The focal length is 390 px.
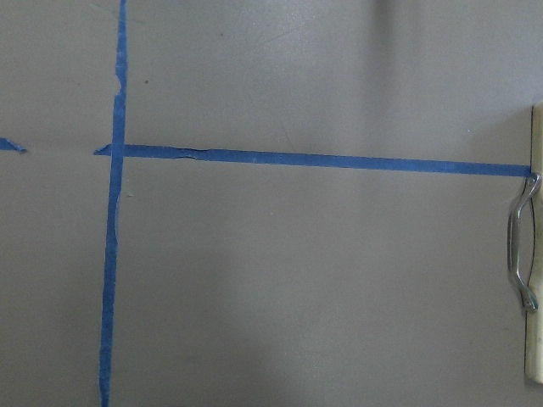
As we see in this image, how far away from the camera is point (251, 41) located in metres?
0.33

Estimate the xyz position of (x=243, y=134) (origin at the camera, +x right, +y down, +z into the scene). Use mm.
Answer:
(-24, -57, 329)

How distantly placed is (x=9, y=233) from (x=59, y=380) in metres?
0.13

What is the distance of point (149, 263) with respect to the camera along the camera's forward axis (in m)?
0.32

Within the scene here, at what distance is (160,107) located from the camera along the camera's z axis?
0.33 m

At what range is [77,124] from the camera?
1.055 ft

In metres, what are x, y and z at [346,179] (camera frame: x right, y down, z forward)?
(0.063, -0.019, 0.333)

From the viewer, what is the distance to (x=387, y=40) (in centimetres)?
33.5

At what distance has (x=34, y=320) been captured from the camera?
0.32m

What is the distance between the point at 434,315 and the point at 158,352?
235 millimetres

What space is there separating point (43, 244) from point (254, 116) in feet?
0.67

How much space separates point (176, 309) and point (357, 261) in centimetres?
15.7

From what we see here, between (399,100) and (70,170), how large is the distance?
281 millimetres

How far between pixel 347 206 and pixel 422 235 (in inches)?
2.72

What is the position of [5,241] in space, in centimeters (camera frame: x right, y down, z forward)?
(-21.7, 3.2, 31.8)

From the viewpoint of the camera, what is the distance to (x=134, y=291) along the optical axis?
0.32 meters

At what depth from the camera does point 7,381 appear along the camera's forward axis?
318 millimetres

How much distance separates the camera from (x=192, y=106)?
12.85 inches
